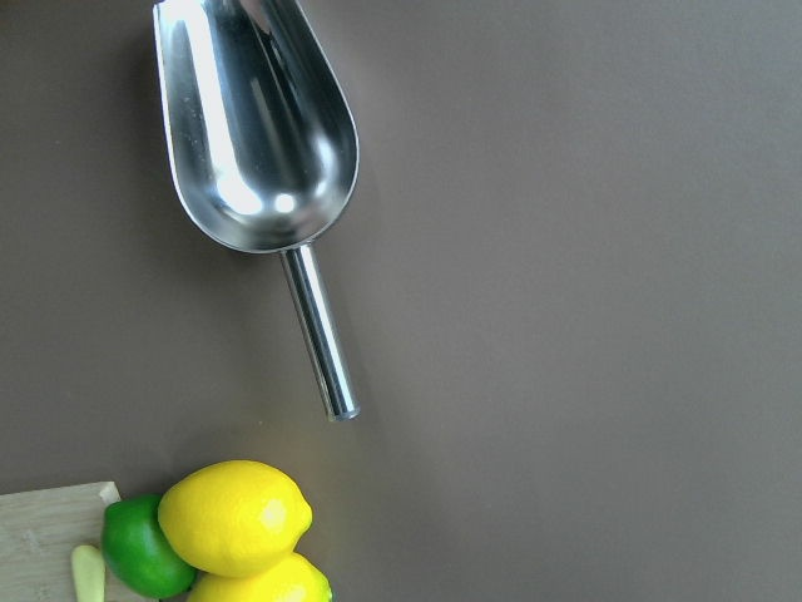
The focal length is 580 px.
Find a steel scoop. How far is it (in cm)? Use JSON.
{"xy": [263, 147], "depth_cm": 31.1}
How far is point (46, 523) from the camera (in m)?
0.391
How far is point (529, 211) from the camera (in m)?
0.332
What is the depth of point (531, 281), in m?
0.342
